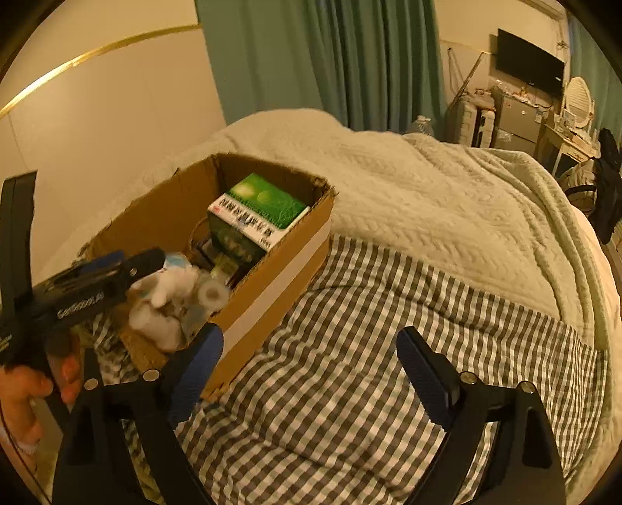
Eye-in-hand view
Q: Could you check which is nearer to the camera, the bed at [388, 388] or the surface at [426, 173]?
(a) the bed at [388, 388] (b) the surface at [426, 173]
A: a
Q: The surface at [246, 371] — depth?
(a) 262 mm (b) 154 mm
A: a
Q: The surface at [376, 455] nearer to the lens than the surface at [278, 185]?
(a) Yes (b) No
A: a
Q: Along the viewing direction, how far away is the surface at [264, 120]?
(a) 671 mm (b) 1303 mm
A: a
Q: Does the surface at [442, 275] fall at a range of less than 680 mm from the camera?
(a) Yes (b) No
A: a
